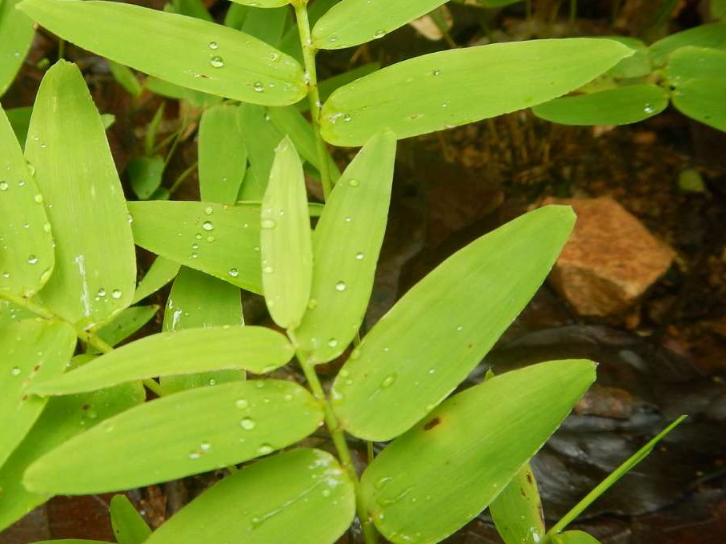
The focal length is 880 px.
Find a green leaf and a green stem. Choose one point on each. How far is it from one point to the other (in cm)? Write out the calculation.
Green leaf: at (463, 86), depth ≈ 15.4 cm
Green stem: at (564, 522), depth ≈ 15.5 cm
Gap across the image ≈ 7.9 cm
Depth gap = 15.5 - 15.4 = 0.1 cm
Total distance = sqrt(gap across the image^2 + depth gap^2) = sqrt(7.9^2 + 0.1^2) = 7.9 cm
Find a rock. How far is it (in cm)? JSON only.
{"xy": [607, 258], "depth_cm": 25.8}
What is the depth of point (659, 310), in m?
0.26
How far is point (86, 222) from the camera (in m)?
0.15
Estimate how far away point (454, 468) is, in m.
0.13
